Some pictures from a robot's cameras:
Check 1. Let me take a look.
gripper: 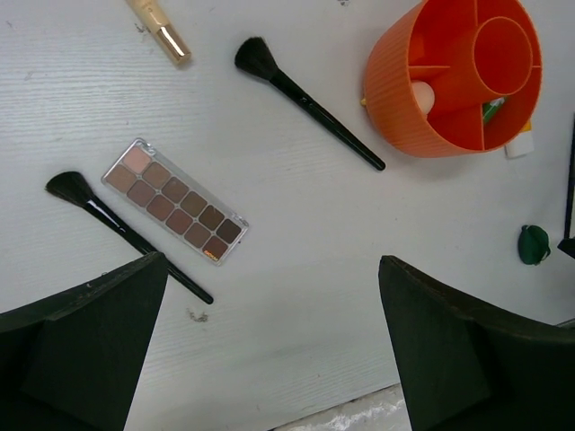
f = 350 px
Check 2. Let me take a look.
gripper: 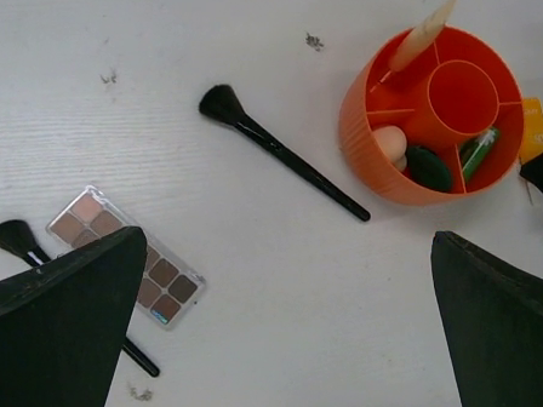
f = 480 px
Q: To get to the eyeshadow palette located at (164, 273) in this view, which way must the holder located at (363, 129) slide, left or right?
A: left
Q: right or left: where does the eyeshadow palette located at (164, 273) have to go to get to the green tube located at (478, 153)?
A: right
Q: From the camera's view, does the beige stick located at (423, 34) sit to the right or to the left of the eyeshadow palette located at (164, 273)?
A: right
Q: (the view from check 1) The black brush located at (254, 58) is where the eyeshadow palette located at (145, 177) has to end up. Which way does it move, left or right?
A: right
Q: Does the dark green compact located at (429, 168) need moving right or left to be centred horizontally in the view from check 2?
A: left
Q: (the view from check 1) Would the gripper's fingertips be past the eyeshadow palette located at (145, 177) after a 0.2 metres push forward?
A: Yes.
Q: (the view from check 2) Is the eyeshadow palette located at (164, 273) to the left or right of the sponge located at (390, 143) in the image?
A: left
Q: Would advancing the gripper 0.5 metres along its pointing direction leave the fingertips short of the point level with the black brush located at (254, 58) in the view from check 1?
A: No.
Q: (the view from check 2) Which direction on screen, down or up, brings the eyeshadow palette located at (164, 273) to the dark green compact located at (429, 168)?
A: up
